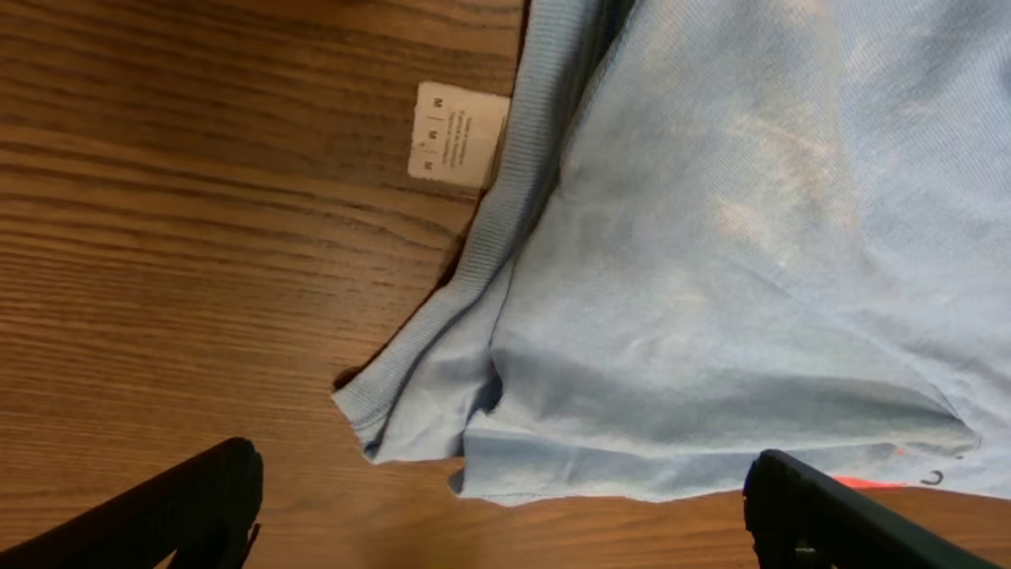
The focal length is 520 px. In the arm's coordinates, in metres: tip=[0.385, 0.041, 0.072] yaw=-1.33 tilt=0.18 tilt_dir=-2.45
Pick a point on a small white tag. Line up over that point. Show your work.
Small white tag: at (462, 116)
Where the gripper would land: (484, 243)
Error right in the image ≈ -0.006 m
Error up in the image ≈ 0.040 m
Image right, in the arm's axes = (cos(yaw), sin(yaw)) = (cos(-1.33), sin(-1.33)) = (0.238, -0.971)
Image up, in the arm's axes = (-sin(yaw), cos(yaw)) = (0.971, 0.238)
Move = error right × image right + error up × image up = -0.006 × (0.238, -0.971) + 0.040 × (0.971, 0.238) = (0.037, 0.015) m
Target = tip + move = (0.385, 0.041) + (0.037, 0.015) = (0.422, 0.056) m
Length of the move = √(0.037² + 0.015²) = 0.040 m
Lined up before the move (within 0.02 m)? 0.040 ≥ 0.02, so no
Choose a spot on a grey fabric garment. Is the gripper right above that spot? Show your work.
Grey fabric garment: at (746, 301)
Where the gripper would land: (484, 243)
Error right in the image ≈ 0.093 m
Error up in the image ≈ -0.027 m
Image right, in the arm's axes = (cos(yaw), sin(yaw)) = (cos(-1.33), sin(-1.33)) = (0.238, -0.971)
Image up, in the arm's axes = (-sin(yaw), cos(yaw)) = (0.971, 0.238)
Move = error right × image right + error up × image up = 0.093 × (0.238, -0.971) + (-0.027) × (0.971, 0.238) = (-0.004, -0.097) m
Target = tip + move = (0.385, 0.041) + (-0.004, -0.097) = (0.381, -0.056) m
Length of the move = √((-0.004)² + (-0.097)²) = 0.097 m
Lined up (within 0.02 m)? 0.097 ≥ 0.02, so no
